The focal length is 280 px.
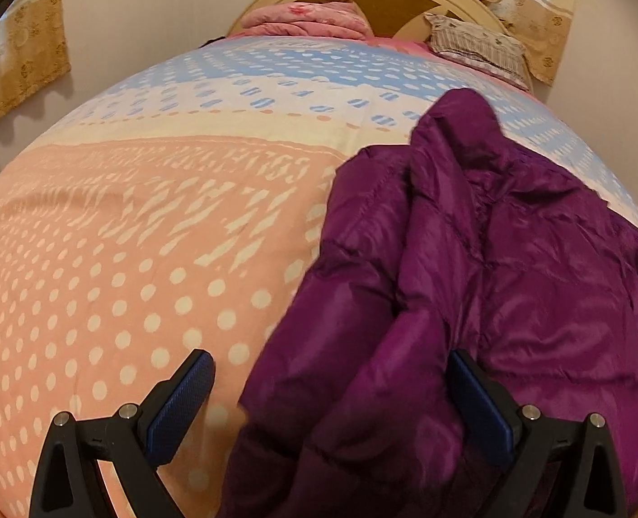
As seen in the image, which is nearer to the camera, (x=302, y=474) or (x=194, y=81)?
(x=302, y=474)

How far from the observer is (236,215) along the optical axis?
16.9 cm

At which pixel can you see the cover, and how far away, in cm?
[144,231], 15.4 cm

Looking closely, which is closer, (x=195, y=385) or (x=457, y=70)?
(x=195, y=385)

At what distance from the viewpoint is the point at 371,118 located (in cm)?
28.3

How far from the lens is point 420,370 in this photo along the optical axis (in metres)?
0.080

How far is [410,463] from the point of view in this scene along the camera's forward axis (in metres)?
0.063

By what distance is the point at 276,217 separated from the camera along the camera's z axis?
0.171 metres

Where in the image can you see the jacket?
[483, 254]

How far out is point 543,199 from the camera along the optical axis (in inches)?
5.70

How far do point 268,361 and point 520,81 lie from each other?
163.3cm

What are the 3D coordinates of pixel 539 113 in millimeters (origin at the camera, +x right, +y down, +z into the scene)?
(696, -478, 584)

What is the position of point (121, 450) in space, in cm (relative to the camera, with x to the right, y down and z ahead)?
(-4.7, 4.4, 4.1)

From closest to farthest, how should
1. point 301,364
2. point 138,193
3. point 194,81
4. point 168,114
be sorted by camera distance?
1. point 301,364
2. point 138,193
3. point 168,114
4. point 194,81

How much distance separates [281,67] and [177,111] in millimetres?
249

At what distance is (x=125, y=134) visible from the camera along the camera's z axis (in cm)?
25.6

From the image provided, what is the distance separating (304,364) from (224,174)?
16.4 centimetres

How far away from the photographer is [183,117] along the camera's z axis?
273 mm

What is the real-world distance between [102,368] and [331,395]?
0.112 m
